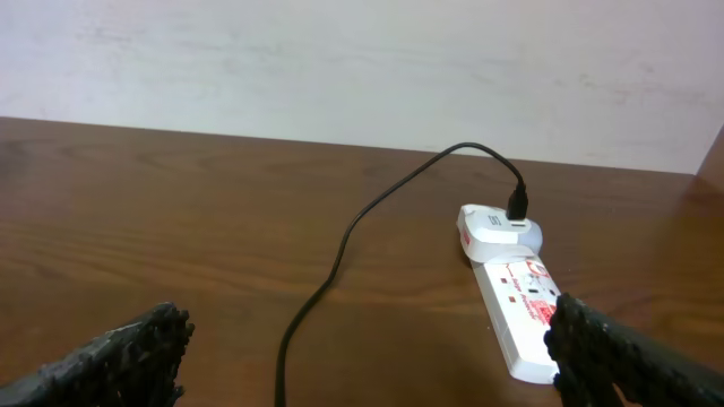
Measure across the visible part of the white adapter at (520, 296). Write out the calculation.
Real span ≈ 15.6 cm
Endpoints: (491, 207), (549, 383)
Span in pixels = √((549 − 491)² + (383 − 207)²) = 185 px
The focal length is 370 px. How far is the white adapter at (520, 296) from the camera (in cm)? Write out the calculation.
Depth = focal length × real span / span in pixels = 370 × 15.6 / 185 = 31.2 cm
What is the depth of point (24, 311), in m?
0.29
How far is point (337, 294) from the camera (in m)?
0.33
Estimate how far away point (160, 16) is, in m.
0.53
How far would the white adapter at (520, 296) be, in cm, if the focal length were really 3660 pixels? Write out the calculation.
Depth = focal length × real span / span in pixels = 3660 × 15.6 / 185 = 308.6 cm
